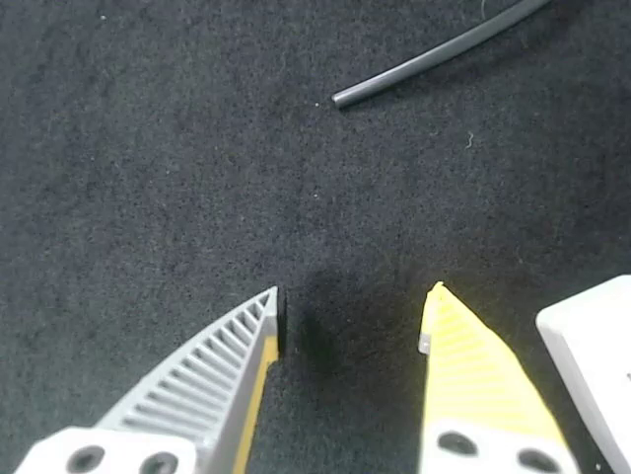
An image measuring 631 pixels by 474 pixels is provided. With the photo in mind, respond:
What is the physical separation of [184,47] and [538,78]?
0.106 meters

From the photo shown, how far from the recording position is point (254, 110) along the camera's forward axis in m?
0.137

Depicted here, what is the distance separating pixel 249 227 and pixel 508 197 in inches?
2.95

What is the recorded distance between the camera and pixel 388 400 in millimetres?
128

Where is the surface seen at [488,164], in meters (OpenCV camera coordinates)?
(0.052, -0.019, 0.128)

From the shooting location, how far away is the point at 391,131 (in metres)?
0.132

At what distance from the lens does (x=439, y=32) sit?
0.433 ft

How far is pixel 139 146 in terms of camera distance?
14.1 cm

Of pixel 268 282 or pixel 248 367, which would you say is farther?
pixel 268 282

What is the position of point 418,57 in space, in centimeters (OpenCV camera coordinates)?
(3.3, -5.1, 13.1)

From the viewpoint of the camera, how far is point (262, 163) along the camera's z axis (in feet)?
0.446

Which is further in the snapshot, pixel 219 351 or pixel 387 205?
pixel 387 205

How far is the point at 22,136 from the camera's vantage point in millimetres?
146

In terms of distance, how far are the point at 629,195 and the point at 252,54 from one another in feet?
0.378

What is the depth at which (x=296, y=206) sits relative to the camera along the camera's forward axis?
0.134 m

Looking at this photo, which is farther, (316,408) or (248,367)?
(316,408)

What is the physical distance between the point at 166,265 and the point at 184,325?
1.9 centimetres

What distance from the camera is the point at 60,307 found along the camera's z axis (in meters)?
0.141

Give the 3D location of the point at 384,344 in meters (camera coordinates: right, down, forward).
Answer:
(0.023, 0.032, 0.129)

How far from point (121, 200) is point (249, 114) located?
48 millimetres
